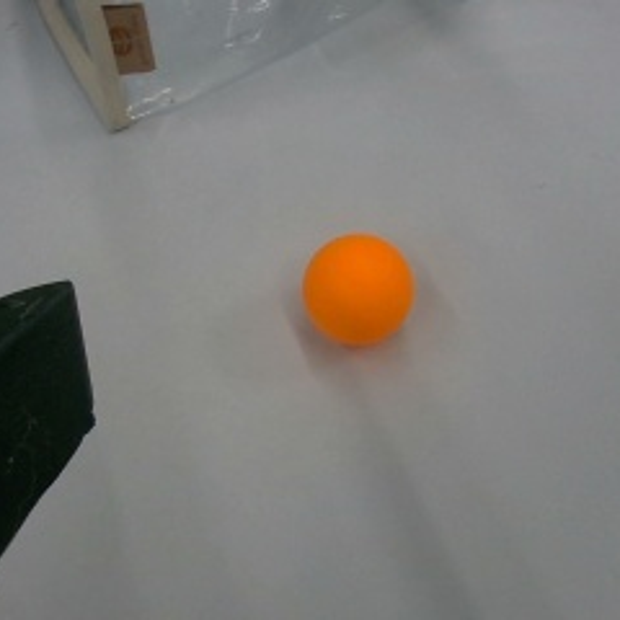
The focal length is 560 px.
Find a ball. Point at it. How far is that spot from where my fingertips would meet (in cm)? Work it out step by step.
Where the fingertips would meet: at (368, 352), depth ≈ 11.2 cm
Ball: at (360, 288), depth ≈ 19.0 cm
Ahead = object depth − fingertip depth = 19.0 − 11.2 = 7.8 cm
Right of the fingertips ≈ 0.4 cm
Down from the fingertips ≈ -1.6 cm
Total distance = √(ahead² + right² + down²) = √(7.8² + 0.4² + (-1.6)²) = 8.0 cm
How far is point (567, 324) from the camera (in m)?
0.214
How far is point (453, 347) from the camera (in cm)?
21.1
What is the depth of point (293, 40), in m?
0.312
